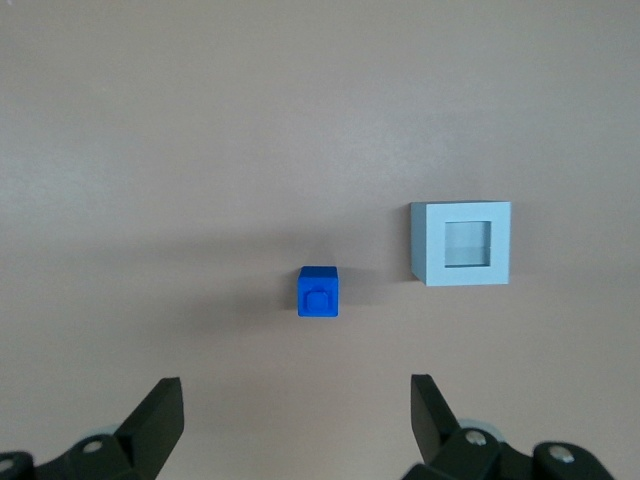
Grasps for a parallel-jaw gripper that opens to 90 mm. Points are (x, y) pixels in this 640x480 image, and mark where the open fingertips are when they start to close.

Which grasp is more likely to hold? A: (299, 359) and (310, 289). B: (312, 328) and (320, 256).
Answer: B

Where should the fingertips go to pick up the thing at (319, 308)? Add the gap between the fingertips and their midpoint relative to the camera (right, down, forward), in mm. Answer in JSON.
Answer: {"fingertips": [[290, 293], [346, 293]], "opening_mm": 65, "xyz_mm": [-7, 62, 451]}

